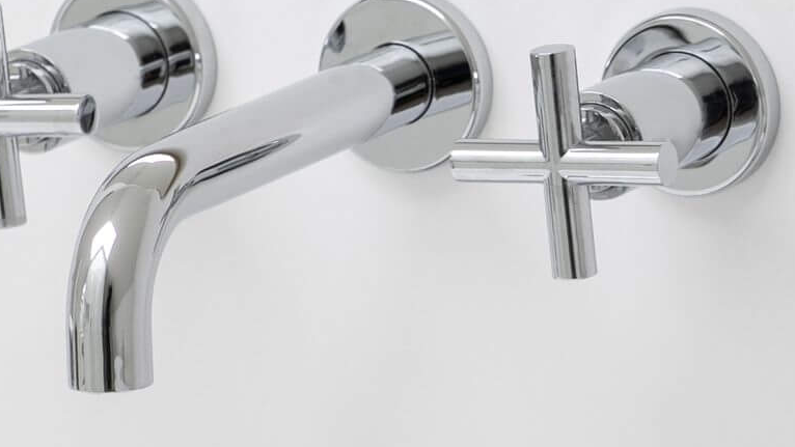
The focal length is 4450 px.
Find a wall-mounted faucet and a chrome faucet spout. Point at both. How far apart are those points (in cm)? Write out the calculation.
Wall-mounted faucet: pixel (353, 99), depth ≈ 145.8 cm
Chrome faucet spout: pixel (266, 152), depth ≈ 141.0 cm
Difference across the image ≈ 3.2 cm
Depth difference = 145.8 - 141.0 = 4.8 cm
Total distance = √(difference across the image² + depth difference²) = √(3.2² + 4.8²) = 5.8 cm
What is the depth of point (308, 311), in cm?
156.9
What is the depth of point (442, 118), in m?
1.519
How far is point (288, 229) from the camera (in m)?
1.566
